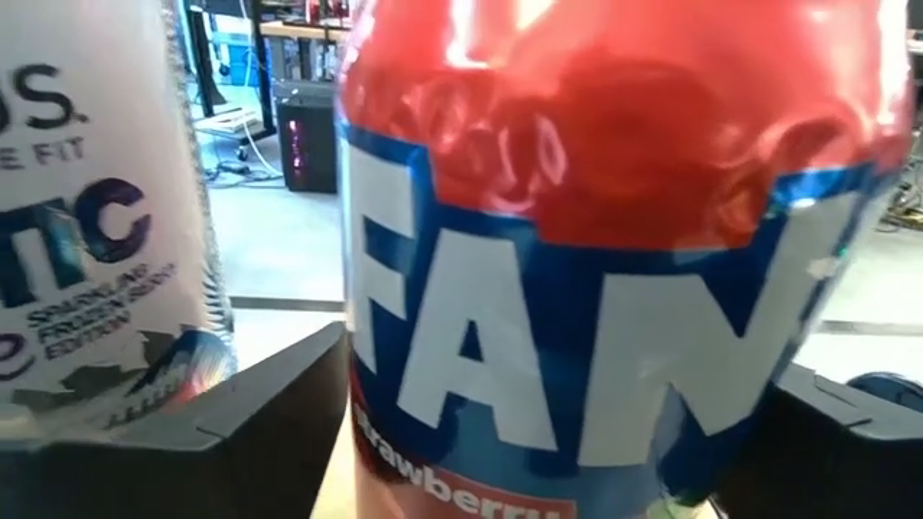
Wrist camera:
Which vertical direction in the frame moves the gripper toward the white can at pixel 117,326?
up
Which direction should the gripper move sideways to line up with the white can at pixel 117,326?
left
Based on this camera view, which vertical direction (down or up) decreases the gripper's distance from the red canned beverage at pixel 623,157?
up
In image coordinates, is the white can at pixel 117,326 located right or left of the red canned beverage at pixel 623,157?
left
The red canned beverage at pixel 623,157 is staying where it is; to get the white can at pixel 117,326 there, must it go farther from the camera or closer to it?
closer
